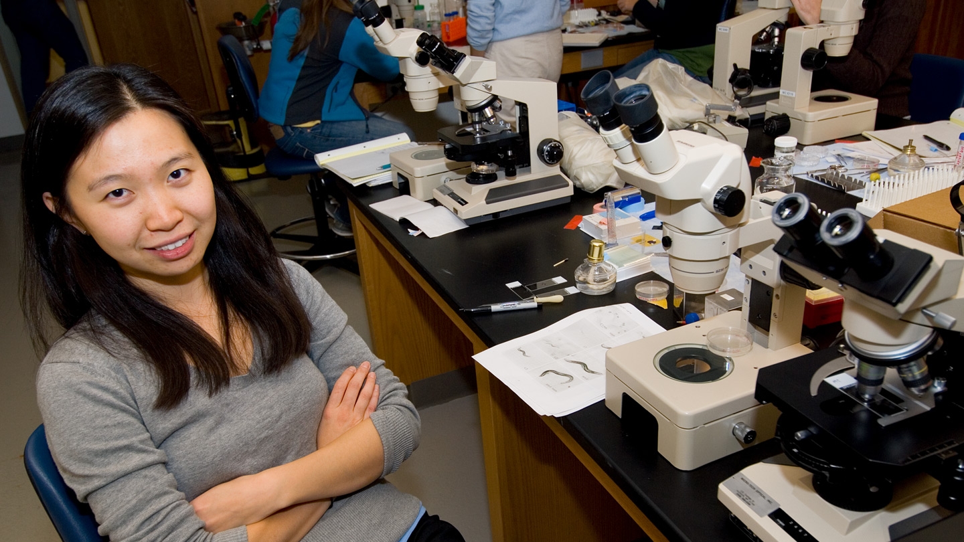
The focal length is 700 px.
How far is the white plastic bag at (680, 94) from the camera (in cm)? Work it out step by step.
Edges: (616, 78), (730, 102)
Actual size ≈ 36.4 cm
Size in the image = √((730 - 616)² + (102 - 78)²) = 116 px
Distance from the camera = focal length · actual size / size in the image = 700 · 36.4 / 116 = 219.7 cm
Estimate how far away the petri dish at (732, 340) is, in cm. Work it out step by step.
Edges: (706, 342), (752, 342)
Actual size ≈ 6.7 cm
Size in the image = 752 - 706 = 46 px
Distance from the camera = focal length · actual size / size in the image = 700 · 6.7 / 46 = 102.0 cm
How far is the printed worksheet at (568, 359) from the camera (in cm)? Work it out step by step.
Edges: (510, 389), (661, 327)
Actual size ≈ 28.0 cm
Size in the image = √((661 - 510)² + (389 - 327)²) = 163 px
Distance from the camera = focal length · actual size / size in the image = 700 · 28.0 / 163 = 120.2 cm
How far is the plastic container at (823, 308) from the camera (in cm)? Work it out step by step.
Edges: (823, 287), (823, 325)
Actual size ≈ 6.2 cm
Size in the image = 325 - 287 = 38 px
Distance from the camera = focal length · actual size / size in the image = 700 · 6.2 / 38 = 114.2 cm
